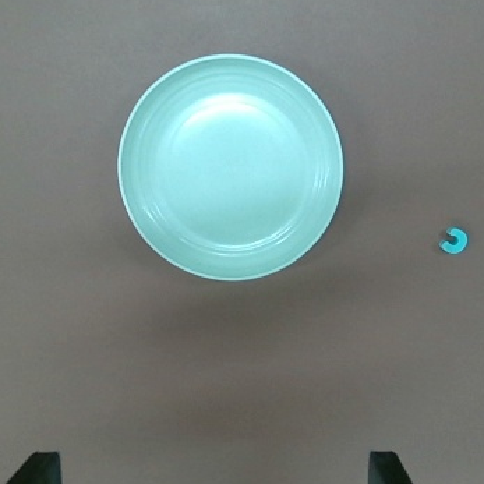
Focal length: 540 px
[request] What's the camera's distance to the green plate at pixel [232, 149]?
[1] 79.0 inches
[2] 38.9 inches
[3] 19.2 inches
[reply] [3]
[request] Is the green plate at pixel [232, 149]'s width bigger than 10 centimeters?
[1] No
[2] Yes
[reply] [2]
